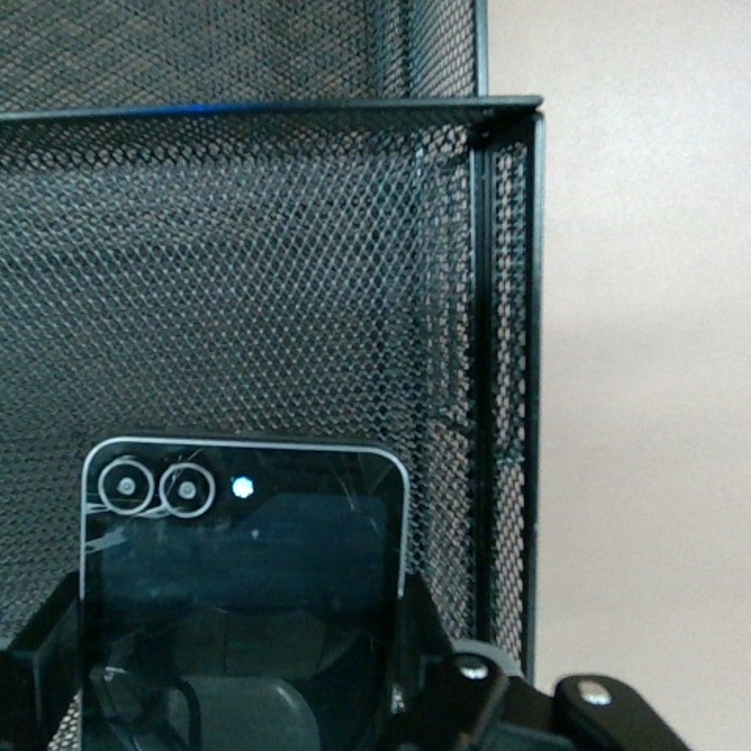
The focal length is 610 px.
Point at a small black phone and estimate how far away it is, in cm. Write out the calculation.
Pixel: (244, 562)
Edge pixels: (82, 592), (399, 597)
Apparent size = √((399 − 82)² + (597 − 592)²) = 317 px
Physical size ≈ 7.1 cm
Depth = focal length × physical size ÷ apparent size = 610 × 7.1 ÷ 317 = 13.7 cm
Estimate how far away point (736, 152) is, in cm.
29.1
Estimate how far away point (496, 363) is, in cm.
16.0
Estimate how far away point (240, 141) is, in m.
0.14
